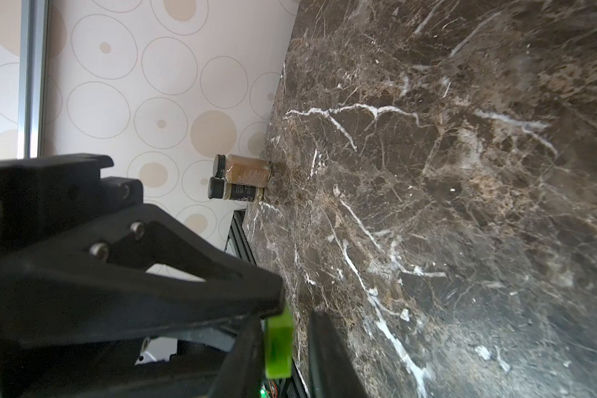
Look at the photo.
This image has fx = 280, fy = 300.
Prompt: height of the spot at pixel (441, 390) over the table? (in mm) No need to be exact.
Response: ~0 mm

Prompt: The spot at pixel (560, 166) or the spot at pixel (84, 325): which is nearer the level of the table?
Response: The spot at pixel (560, 166)

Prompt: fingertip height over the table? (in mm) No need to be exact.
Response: ~167 mm

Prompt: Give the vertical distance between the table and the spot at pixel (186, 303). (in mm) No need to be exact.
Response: ~200 mm

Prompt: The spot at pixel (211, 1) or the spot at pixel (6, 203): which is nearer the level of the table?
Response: The spot at pixel (211, 1)

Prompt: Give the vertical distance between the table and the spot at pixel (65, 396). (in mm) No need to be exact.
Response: ~230 mm

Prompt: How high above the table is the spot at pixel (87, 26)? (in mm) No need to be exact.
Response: ~348 mm

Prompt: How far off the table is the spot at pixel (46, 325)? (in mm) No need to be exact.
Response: ~236 mm

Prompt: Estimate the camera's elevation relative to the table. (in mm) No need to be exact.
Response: ~216 mm

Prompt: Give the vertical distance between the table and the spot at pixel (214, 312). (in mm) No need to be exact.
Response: ~191 mm

